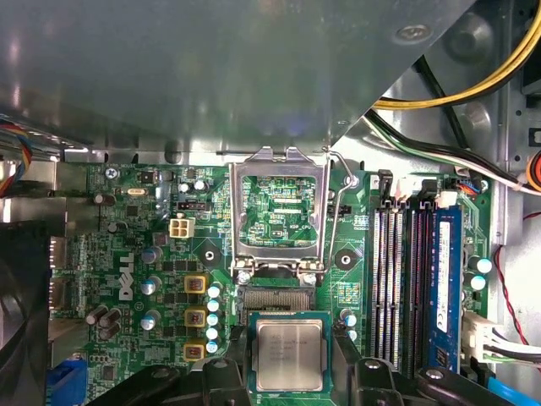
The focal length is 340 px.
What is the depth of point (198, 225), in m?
0.185
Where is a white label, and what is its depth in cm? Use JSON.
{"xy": [442, 316], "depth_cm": 16.2}
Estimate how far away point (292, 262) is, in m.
0.181
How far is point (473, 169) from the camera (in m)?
0.176
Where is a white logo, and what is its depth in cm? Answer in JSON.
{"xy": [127, 279], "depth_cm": 18.5}
